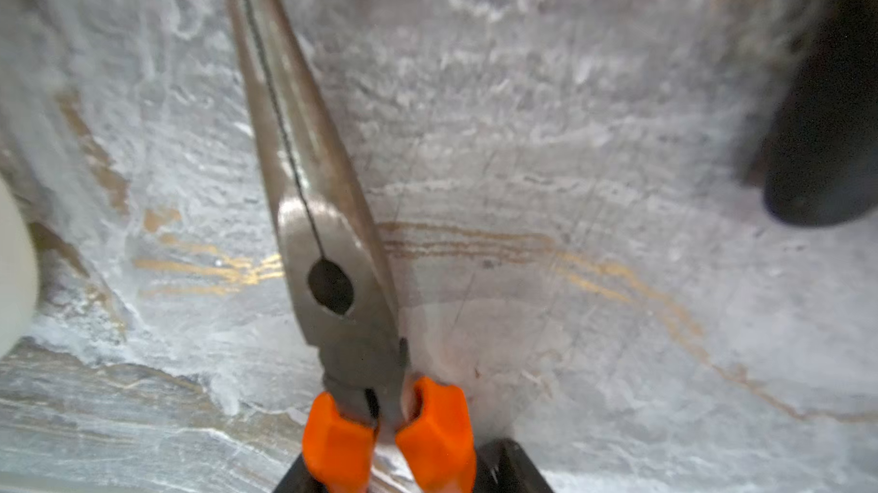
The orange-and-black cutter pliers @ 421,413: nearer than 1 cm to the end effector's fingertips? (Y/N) N.
